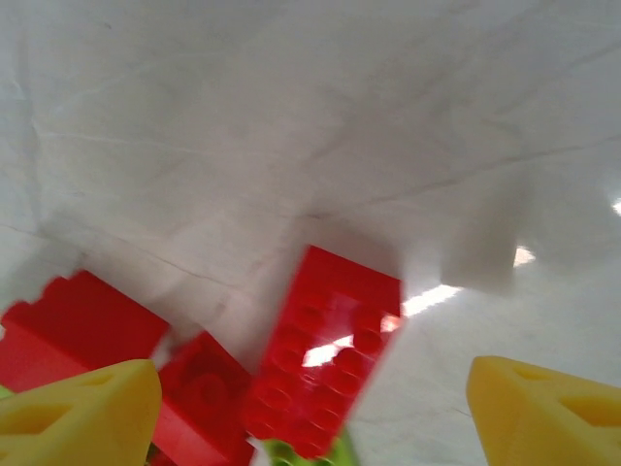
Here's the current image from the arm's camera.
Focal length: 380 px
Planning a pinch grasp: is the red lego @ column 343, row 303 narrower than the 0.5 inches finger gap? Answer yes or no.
No
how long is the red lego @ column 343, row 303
Approx. 2.4 inches
